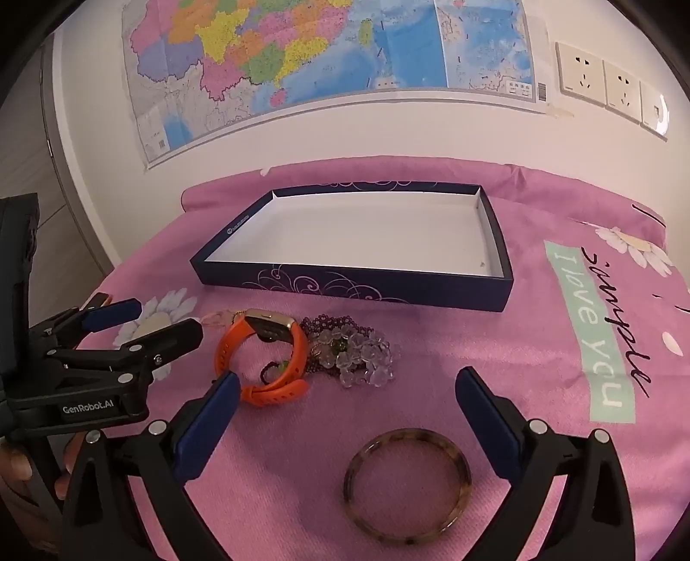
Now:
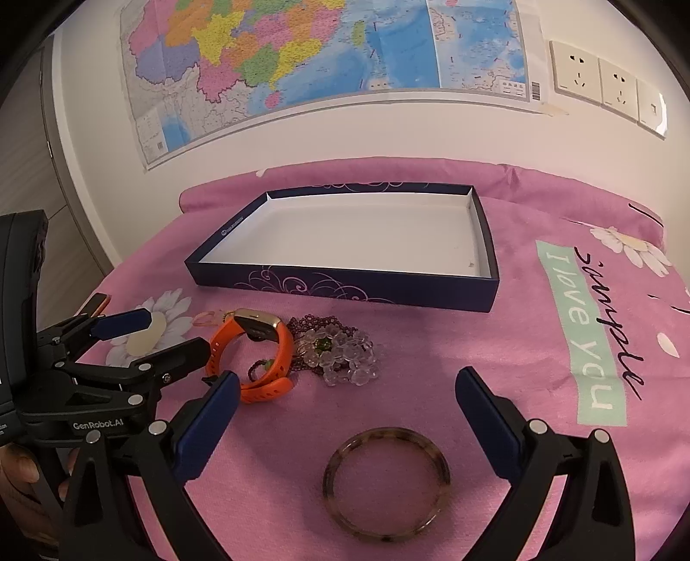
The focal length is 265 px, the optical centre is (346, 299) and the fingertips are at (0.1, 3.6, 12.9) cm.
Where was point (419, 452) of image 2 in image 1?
[439, 453]
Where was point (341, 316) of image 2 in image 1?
[355, 316]
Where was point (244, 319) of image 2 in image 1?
[255, 320]
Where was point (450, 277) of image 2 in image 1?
[463, 277]
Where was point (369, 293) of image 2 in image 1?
[383, 292]
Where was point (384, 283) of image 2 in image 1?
[398, 283]
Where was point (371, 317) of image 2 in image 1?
[385, 317]
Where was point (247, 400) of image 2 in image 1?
[259, 403]
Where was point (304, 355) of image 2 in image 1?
[318, 356]
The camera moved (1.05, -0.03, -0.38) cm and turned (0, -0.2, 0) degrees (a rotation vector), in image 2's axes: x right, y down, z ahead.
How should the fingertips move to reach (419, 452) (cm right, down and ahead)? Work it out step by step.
Match in image 1: (439, 453)
Lens distortion: too large to triangulate
Depth ≈ 11.8 cm
Right of the camera ≈ 3.8 cm
Down from the camera ≈ 8.0 cm
From the fingertips = (right, down, depth) − fingertips = (3.8, 8.0, 11.8) − (0.1, 3.6, 12.9) = (3.7, 4.4, -1.1) cm
Between the fingers? no
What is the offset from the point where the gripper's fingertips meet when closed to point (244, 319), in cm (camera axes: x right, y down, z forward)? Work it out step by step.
Match in image 1: (255, 320)
Lens distortion: too large to triangulate
Depth ≈ 17.8 cm
Right of the camera ≈ -7.2 cm
Down from the camera ≈ 1.5 cm
From the fingertips = (right, down, depth) − fingertips = (-7.2, 1.5, 17.8) − (0.1, 3.6, 12.9) = (-7.3, -2.1, 4.9) cm
Between the fingers? no
